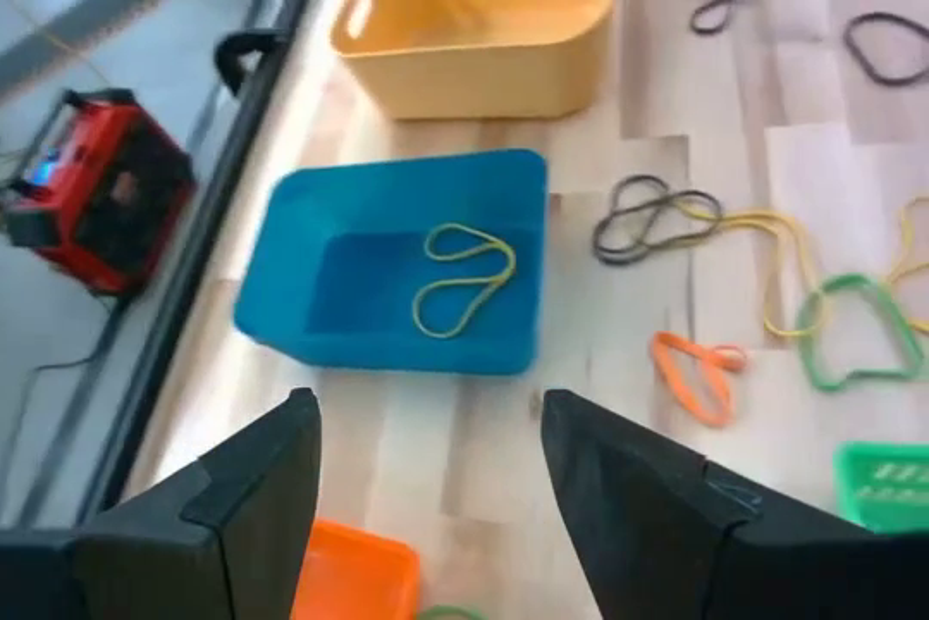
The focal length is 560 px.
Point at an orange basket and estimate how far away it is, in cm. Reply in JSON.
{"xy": [362, 569], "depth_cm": 31.1}
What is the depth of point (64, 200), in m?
1.443
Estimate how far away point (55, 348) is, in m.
1.776
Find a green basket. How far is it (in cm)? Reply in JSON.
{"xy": [881, 467], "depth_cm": 22.0}
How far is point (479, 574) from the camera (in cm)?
29.6
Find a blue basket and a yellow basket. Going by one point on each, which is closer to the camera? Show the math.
Blue basket: pixel (341, 267), depth ≈ 41.7 cm
Yellow basket: pixel (453, 59), depth ≈ 37.7 cm
Compare the depths: 37.7 < 41.7
Answer: yellow basket
